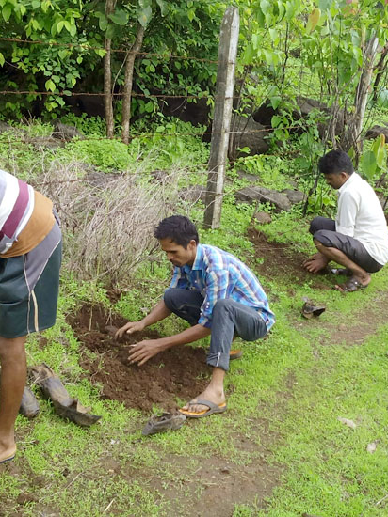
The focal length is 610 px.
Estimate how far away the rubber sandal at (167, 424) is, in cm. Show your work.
Edge pixels: (142, 429), (186, 418)
Real span ≈ 24.1 cm
Span in the image = √((186 - 142)² + (429 - 418)²) = 45 px
Depth = focal length × real span / span in the image = 610 × 24.1 / 45 = 326.7 cm
